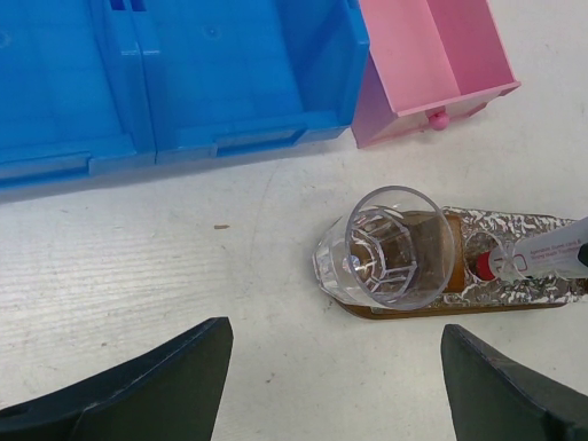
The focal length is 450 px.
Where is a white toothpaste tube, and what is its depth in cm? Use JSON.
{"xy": [547, 254], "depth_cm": 34.3}
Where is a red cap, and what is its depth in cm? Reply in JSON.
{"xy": [485, 274], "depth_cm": 35.5}
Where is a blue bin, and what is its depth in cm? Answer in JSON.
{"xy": [68, 113], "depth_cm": 32.6}
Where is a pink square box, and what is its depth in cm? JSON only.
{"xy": [437, 65], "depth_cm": 47.2}
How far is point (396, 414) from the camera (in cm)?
41.5
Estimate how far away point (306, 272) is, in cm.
39.3
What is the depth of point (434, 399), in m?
0.435
